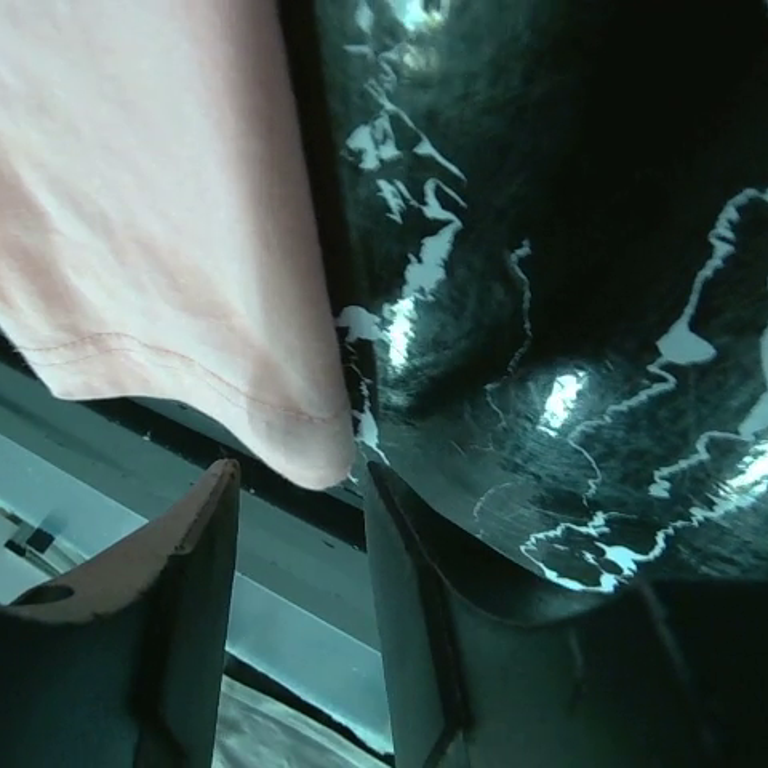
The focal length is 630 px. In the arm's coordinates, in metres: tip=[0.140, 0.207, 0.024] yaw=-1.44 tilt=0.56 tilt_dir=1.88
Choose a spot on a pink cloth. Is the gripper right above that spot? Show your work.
Pink cloth: pixel (61, 168)
Spot straight below the gripper: (307, 461)
Error right in the picture ≈ -0.062 m
Error up in the picture ≈ 0.055 m
Picture right, in the arm's axes = (cos(yaw), sin(yaw)) = (cos(-1.44), sin(-1.44)) = (0.130, -0.991)
Picture up, in the arm's axes = (-sin(yaw), cos(yaw)) = (0.991, 0.130)
Move = error right × picture right + error up × picture up = -0.062 × (0.130, -0.991) + 0.055 × (0.991, 0.130) = (0.046, 0.069) m
New position = tip + move = (0.140, 0.207) + (0.046, 0.069) = (0.186, 0.276) m
Length of the move = √(0.046² + 0.069²) = 0.083 m
Lined up (within 0.02 m)? 0.083 ≥ 0.02, so no
